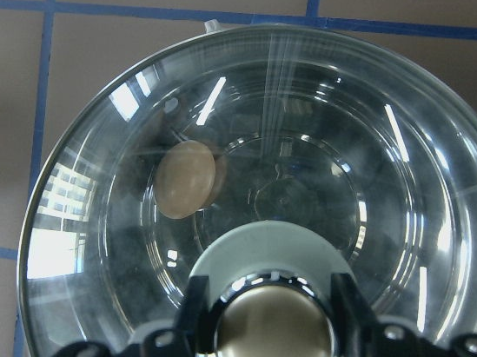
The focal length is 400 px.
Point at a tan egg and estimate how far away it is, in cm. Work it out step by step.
Position in the image: (185, 178)
Edges: (172, 217), (197, 141)
Apparent span = sqrt((197 - 172)^2 + (217 - 141)^2) = 80 px
Actual span ≈ 5.4 cm
Distance = focal length * actual span / apparent span = 400 * 5.4 / 80 = 27.0 cm
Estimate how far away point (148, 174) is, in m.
0.252
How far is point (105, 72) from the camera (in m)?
0.369
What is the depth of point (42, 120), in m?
0.378
